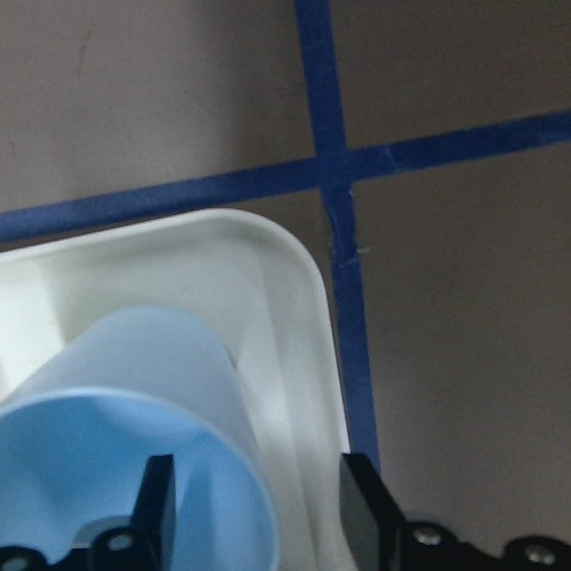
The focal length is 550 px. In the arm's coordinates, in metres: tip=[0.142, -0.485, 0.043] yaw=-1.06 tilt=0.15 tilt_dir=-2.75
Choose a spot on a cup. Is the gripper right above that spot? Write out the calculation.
Cup: at (45, 472)
Where the gripper would land: (256, 485)
Gap right in the picture ~ -0.062 m
Gap up in the picture ~ 0.005 m
Picture right, in the arm's axes = (cos(yaw), sin(yaw)) = (cos(-1.06), sin(-1.06)) = (0.489, -0.872)
Picture up, in the arm's axes = (-sin(yaw), cos(yaw)) = (0.872, 0.489)
Move = gap right * picture right + gap up * picture up = -0.062 * (0.489, -0.872) + 0.005 * (0.872, 0.489) = (-0.026, 0.057) m
Goal = tip + move = (0.142, -0.485) + (-0.026, 0.057) = (0.116, -0.428) m
Length of the move = sqrt((-0.026)**2 + 0.057**2) = 0.063 m
Lined up (within 0.02 m)? 0.063 >= 0.02, so no
